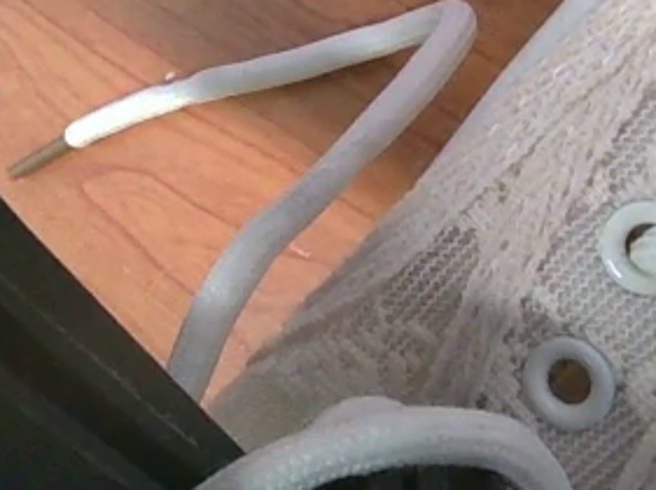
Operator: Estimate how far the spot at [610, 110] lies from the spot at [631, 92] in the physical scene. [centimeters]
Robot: 0.3 cm
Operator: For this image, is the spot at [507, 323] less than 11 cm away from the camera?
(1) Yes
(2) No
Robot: 1
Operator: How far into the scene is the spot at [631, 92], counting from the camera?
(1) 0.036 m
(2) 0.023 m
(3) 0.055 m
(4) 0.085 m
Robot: 4
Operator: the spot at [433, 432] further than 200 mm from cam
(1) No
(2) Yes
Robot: 1
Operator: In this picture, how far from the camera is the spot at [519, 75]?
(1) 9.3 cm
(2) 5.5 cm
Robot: 1
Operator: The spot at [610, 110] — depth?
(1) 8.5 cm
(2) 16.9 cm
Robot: 1
